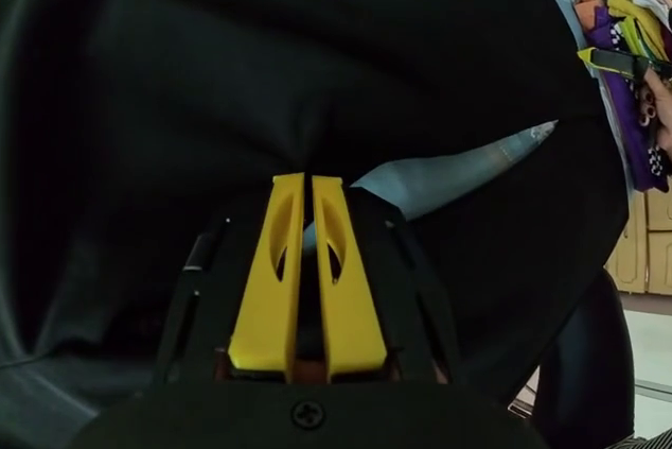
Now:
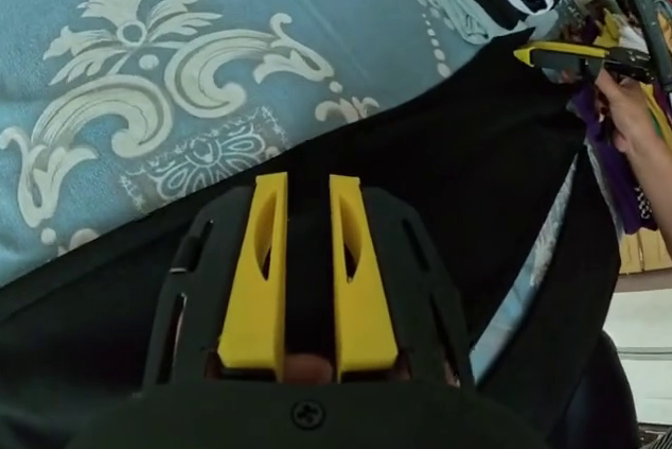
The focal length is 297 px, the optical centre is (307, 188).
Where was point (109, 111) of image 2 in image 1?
out of view
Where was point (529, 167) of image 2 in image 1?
[532, 45]
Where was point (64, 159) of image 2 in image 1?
out of view
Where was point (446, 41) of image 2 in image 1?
out of view
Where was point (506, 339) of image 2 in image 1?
[505, 161]
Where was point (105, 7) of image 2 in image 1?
out of view
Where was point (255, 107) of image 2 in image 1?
out of view
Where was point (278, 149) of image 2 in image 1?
out of view
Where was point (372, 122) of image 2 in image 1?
out of view
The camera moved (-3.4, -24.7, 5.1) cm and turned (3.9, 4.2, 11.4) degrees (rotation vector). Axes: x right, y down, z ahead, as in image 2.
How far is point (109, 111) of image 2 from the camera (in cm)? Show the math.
Same point in image 1: out of view, so can't triangulate
Depth by eye: about 20.6 cm
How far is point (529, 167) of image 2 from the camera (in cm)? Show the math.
Same point in image 1: (532, 45)
Lens distortion: too large to triangulate
Depth by eye: about 37.1 cm
